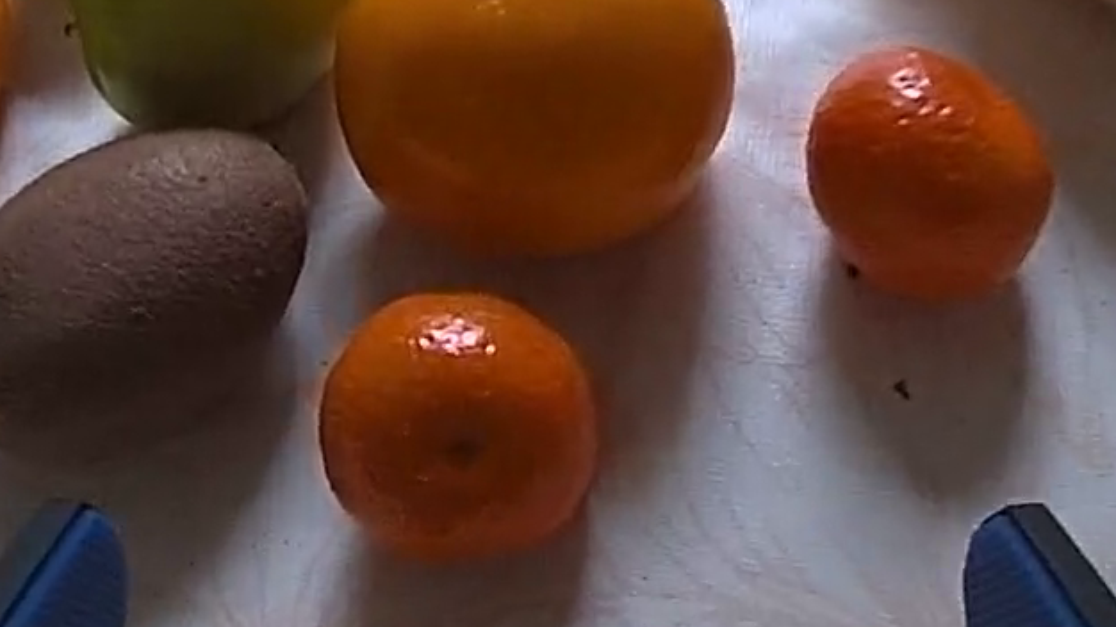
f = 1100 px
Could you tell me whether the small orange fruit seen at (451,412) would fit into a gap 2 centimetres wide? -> No.
